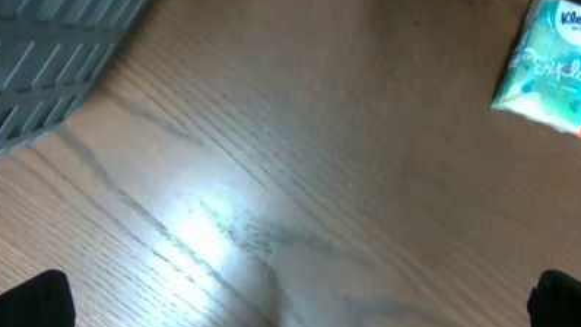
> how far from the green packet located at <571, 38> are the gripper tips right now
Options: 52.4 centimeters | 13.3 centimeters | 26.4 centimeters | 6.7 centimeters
26.4 centimeters
